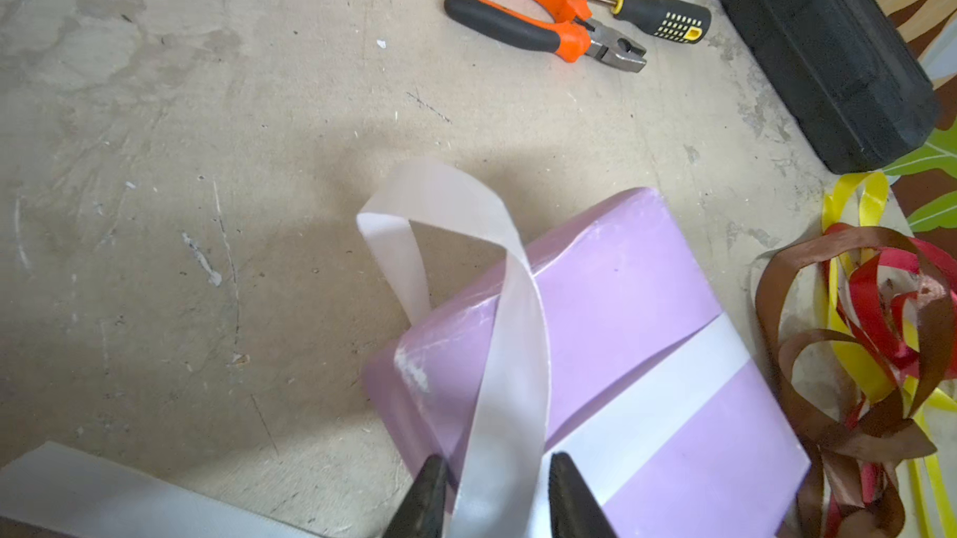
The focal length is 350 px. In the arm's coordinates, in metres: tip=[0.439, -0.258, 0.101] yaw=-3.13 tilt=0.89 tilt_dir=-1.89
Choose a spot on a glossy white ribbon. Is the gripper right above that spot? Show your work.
Glossy white ribbon: pixel (513, 345)
Where the gripper would land: (499, 474)
Error right in the picture ~ 0.003 m
Error up in the picture ~ 0.033 m
Picture right, in the arm's axes = (cos(yaw), sin(yaw)) = (cos(-3.13), sin(-3.13)) = (-1.000, -0.012)
Picture up, in the arm's axes = (-sin(yaw), cos(yaw)) = (0.012, -1.000)
Move = error right * picture right + error up * picture up = 0.003 * (-1.000, -0.012) + 0.033 * (0.012, -1.000) = (-0.003, -0.033) m
Goal = tip + move = (0.439, -0.258) + (-0.003, -0.033) = (0.436, -0.291) m
Length of the move = sqrt((-0.003)**2 + (-0.033)**2) = 0.033 m
Lined up (within 0.02 m)? 0.033 >= 0.02, so no
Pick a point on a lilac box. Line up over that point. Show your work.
Lilac box: pixel (628, 302)
Where the gripper would land: (499, 474)
Error right in the picture ~ 0.052 m
Error up in the picture ~ 0.051 m
Picture right, in the arm's axes = (cos(yaw), sin(yaw)) = (cos(-3.13), sin(-3.13)) = (-1.000, -0.012)
Picture up, in the arm's axes = (-sin(yaw), cos(yaw)) = (0.012, -1.000)
Move = error right * picture right + error up * picture up = 0.052 * (-1.000, -0.012) + 0.051 * (0.012, -1.000) = (-0.051, -0.052) m
Goal = tip + move = (0.439, -0.258) + (-0.051, -0.052) = (0.388, -0.310) m
Length of the move = sqrt((-0.051)**2 + (-0.052)**2) = 0.073 m
Already lined up (within 0.02 m)? 0.073 >= 0.02, so no
